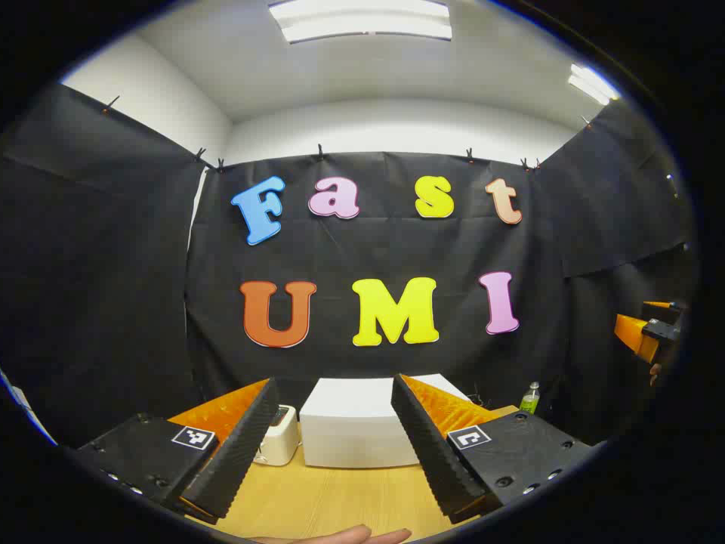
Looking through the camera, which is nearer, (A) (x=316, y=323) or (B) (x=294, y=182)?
(A) (x=316, y=323)

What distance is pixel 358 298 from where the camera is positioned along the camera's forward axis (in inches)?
35.55

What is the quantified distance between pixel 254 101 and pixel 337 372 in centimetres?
234.8

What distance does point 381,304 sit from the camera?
0.900m

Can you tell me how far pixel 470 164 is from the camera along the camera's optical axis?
107.4cm

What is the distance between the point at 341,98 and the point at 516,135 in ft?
4.982

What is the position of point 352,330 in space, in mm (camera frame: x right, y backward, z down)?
(-35, -870, 246)

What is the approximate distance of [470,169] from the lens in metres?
1.067

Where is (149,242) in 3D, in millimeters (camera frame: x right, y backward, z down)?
(-790, -639, -131)

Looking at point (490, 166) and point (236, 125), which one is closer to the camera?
point (490, 166)

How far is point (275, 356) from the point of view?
816 mm

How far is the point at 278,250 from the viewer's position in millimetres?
923

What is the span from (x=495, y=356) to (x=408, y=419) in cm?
93.6

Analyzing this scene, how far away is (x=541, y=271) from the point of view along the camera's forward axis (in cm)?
89.4

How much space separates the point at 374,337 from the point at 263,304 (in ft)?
1.465

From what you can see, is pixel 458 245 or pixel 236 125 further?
pixel 236 125

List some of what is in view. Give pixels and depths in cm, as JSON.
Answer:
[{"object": "small white appliance", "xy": [280, 434], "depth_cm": 41.9}, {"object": "white microwave oven", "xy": [353, 423], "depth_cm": 41.1}]

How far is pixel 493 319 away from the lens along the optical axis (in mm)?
862
